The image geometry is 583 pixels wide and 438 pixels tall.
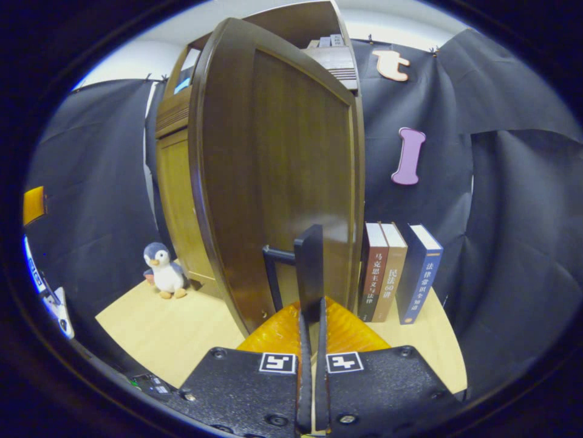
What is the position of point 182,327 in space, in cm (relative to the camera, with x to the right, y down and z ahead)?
(-34.6, 36.7, 43.5)

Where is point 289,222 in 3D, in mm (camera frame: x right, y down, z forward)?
(-1, 4, 164)

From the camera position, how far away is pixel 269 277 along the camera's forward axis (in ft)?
0.46

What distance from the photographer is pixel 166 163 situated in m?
0.44

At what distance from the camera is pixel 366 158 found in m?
0.77

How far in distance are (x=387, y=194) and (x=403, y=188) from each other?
0.09 meters

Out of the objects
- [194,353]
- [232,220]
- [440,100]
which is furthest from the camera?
[440,100]

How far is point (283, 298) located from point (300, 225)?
0.247 ft

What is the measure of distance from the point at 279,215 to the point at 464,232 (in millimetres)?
1064

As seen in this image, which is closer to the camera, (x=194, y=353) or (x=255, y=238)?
(x=255, y=238)

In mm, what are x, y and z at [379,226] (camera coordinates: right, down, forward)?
(229, 22, 470)

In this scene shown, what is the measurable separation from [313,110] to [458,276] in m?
1.13

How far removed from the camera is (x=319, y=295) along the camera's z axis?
12.3cm

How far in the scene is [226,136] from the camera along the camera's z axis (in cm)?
10.2

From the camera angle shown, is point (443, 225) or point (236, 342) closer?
point (236, 342)

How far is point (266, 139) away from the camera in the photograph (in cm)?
12.8

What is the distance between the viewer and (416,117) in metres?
0.64

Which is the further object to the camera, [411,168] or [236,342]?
[411,168]

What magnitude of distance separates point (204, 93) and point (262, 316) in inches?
7.08

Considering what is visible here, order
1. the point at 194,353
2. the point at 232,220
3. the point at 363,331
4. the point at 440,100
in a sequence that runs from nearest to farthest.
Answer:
the point at 363,331, the point at 232,220, the point at 194,353, the point at 440,100

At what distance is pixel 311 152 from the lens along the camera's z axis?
17.8 centimetres

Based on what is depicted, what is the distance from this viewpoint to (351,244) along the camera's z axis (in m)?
0.34

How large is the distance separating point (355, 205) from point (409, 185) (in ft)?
2.08
